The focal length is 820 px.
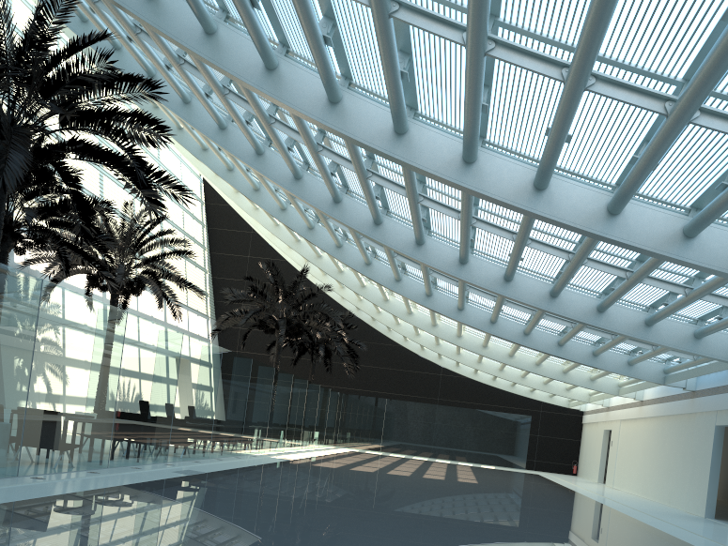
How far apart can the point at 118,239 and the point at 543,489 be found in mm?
14770

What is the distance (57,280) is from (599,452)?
22934mm

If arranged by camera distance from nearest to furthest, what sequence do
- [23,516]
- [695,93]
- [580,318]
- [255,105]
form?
[695,93] < [23,516] < [255,105] < [580,318]

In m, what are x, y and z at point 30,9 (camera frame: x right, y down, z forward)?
(-10.25, -7.95, 27.10)

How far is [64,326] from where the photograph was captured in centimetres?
1168

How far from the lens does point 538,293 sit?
16.4 m

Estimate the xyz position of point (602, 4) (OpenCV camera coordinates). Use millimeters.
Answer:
(1706, -1887, 6239)

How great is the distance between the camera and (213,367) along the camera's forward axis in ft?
61.5

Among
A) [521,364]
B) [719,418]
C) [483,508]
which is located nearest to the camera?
[483,508]

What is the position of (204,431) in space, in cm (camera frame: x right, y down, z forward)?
(-364, 358, 1837)

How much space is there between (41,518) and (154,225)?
664 inches

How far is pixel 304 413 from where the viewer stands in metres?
30.3

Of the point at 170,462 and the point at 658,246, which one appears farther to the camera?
the point at 170,462

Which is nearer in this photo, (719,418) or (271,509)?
(271,509)

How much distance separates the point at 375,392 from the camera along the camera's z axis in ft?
135

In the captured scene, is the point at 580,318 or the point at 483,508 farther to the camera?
the point at 580,318

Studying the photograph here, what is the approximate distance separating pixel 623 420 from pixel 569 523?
17776 millimetres

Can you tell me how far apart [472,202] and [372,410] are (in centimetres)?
2823

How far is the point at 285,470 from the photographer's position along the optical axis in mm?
18714

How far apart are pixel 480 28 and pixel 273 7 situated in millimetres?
3779

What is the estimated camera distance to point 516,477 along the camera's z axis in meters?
29.8

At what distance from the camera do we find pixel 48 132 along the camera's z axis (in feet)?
39.6

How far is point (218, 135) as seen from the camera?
1772 cm
